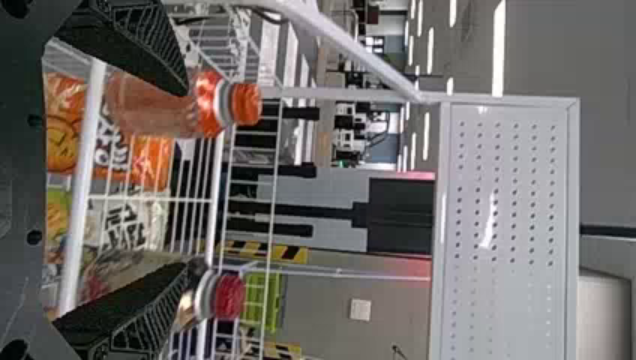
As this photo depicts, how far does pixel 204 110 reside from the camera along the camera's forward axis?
0.27 meters

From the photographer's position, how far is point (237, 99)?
277 millimetres

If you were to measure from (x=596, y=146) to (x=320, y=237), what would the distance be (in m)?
2.05

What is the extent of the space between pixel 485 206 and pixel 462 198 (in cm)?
3.2

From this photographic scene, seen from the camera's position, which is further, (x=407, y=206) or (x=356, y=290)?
(x=356, y=290)

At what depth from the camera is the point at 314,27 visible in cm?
30.6

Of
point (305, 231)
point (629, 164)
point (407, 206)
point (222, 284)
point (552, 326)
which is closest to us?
point (222, 284)

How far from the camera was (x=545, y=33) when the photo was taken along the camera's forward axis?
3074mm

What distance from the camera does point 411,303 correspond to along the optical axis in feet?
6.42

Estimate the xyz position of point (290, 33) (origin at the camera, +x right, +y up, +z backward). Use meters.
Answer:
(-0.372, 1.933, -4.316)

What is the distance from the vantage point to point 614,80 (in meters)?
2.18

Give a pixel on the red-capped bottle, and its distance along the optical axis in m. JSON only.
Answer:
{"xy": [230, 296], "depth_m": 0.275}

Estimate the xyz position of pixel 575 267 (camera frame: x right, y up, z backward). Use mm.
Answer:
(354, -123, -442)

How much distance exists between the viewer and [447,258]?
461mm

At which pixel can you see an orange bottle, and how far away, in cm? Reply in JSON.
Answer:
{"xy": [161, 105], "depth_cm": 27.4}

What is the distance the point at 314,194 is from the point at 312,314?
2.504ft

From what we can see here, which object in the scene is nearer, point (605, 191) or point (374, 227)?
point (374, 227)

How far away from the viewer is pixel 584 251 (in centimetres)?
221.6

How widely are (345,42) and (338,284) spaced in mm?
1920
